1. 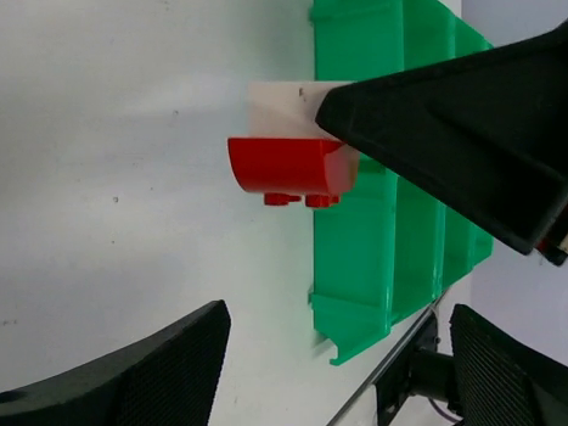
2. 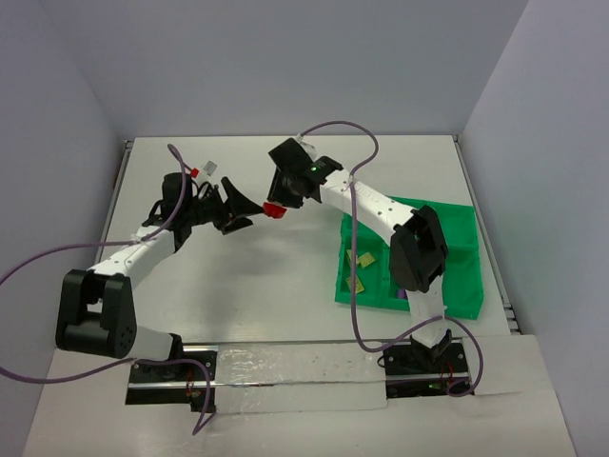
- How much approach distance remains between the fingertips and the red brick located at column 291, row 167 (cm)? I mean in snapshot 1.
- 3.9cm more.
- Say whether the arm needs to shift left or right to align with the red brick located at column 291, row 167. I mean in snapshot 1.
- Left, I think.
